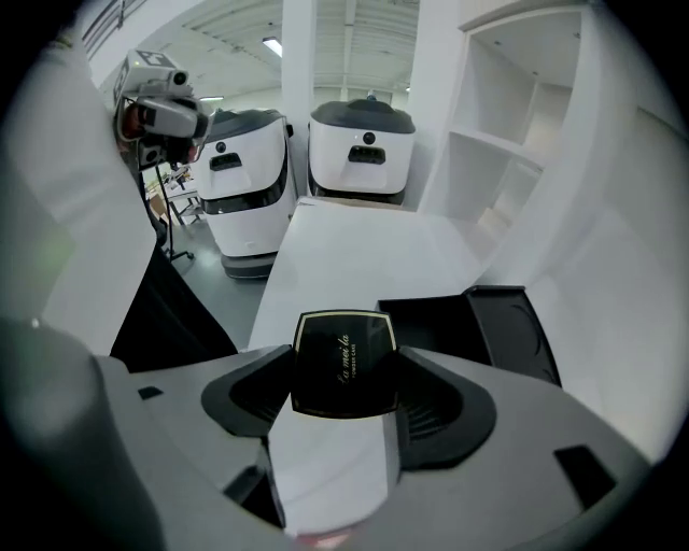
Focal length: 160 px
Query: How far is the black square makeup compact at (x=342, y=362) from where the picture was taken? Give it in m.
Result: about 0.094 m
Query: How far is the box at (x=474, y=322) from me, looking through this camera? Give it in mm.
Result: about 172 mm
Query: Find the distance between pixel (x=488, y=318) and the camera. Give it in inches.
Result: about 6.7 in
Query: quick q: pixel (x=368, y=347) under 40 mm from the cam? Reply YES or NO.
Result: NO
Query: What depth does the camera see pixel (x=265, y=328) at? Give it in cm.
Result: about 21.5 cm
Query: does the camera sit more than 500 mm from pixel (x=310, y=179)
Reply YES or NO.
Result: YES
